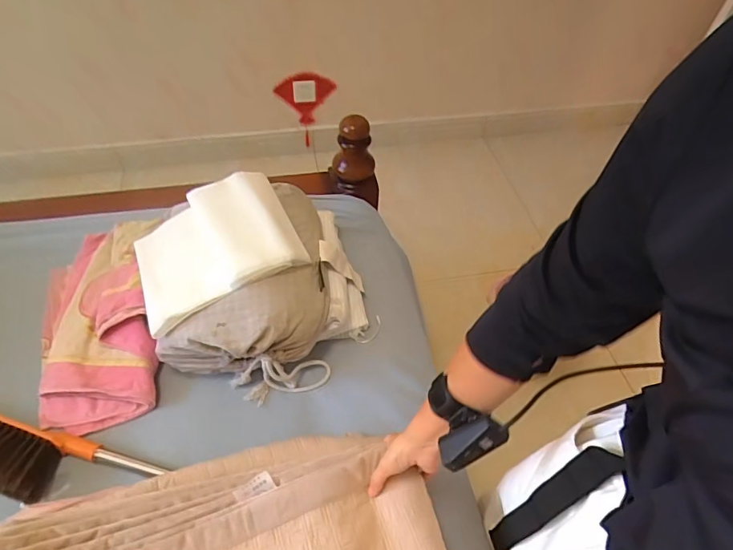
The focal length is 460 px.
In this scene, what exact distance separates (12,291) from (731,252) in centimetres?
106.7

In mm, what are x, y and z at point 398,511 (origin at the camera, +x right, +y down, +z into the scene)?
(41, 299, 587)

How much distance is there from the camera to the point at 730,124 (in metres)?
0.17

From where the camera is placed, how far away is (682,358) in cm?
21.0

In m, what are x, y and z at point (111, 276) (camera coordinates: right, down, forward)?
(-0.452, 0.002, 0.822)

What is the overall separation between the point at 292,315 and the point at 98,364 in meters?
0.34

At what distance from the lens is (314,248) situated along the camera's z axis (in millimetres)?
828

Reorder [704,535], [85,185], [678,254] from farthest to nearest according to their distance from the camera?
[85,185] → [704,535] → [678,254]

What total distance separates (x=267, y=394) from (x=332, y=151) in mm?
1631

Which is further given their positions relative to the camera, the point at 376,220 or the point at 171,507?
the point at 376,220

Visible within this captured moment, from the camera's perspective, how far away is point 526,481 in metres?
0.54

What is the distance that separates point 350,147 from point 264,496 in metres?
0.75

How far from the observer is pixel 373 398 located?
0.78 m

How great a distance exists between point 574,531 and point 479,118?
1.99m

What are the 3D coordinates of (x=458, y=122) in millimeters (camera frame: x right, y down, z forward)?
(427, -711, 2155)

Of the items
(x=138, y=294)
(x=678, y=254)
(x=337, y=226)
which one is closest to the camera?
(x=678, y=254)

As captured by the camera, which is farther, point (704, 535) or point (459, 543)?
point (459, 543)

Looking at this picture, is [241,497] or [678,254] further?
[241,497]

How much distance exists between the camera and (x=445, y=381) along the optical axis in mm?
498

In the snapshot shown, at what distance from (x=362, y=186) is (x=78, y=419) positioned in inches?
29.41

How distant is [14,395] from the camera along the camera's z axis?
78.6 centimetres

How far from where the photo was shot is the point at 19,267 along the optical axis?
89.9cm

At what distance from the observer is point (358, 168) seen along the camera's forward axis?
3.611 feet
